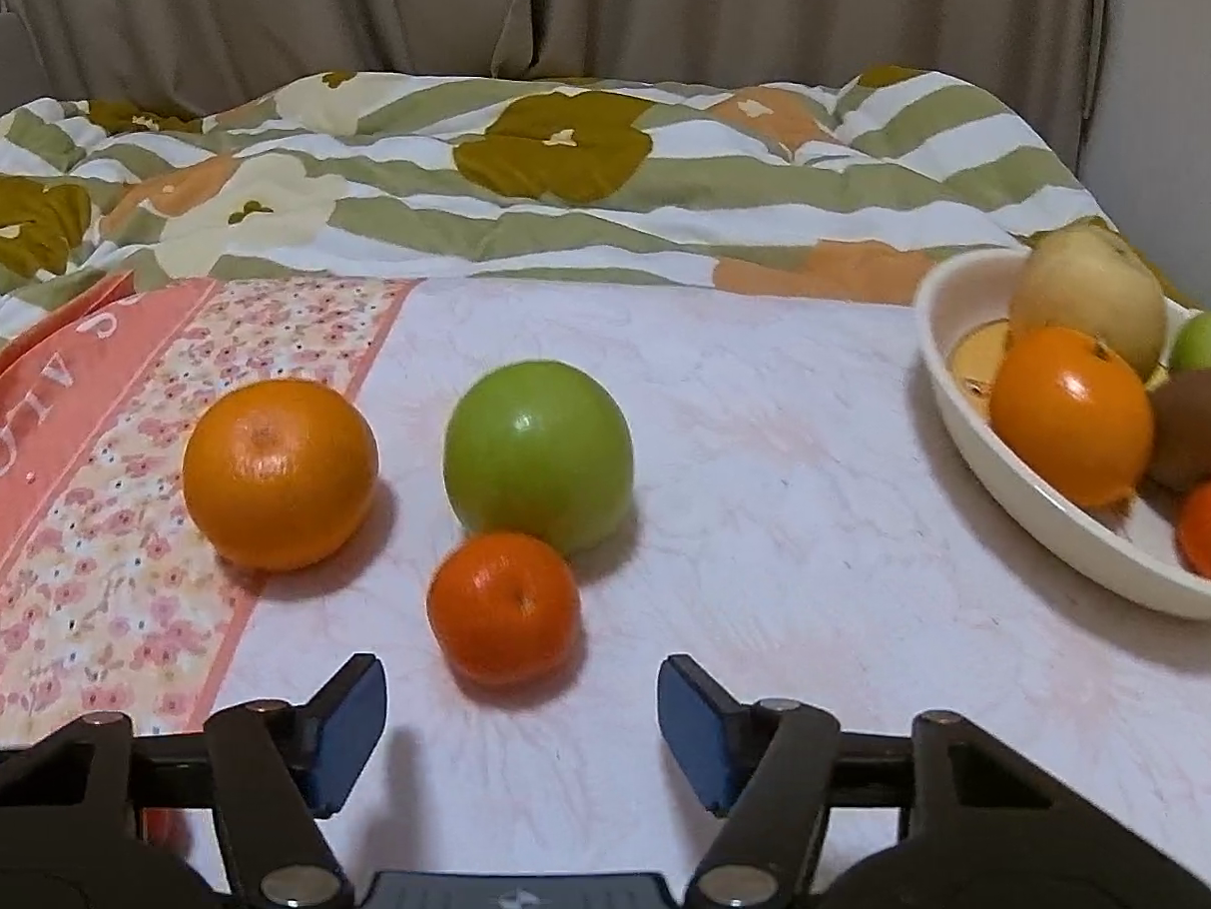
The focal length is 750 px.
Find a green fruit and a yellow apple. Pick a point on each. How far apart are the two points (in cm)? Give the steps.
Green fruit: pixel (535, 440), depth ≈ 18.6 cm
Yellow apple: pixel (1084, 278), depth ≈ 20.3 cm
Difference across the image ≈ 21.1 cm
Depth difference = 20.3 − 18.6 = 1.7 cm
Total distance = √(difference across the image² + depth difference²) = √(21.1² + 1.7²) = 21.2 cm
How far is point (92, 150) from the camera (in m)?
1.022
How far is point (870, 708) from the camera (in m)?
0.168
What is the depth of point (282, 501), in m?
0.192
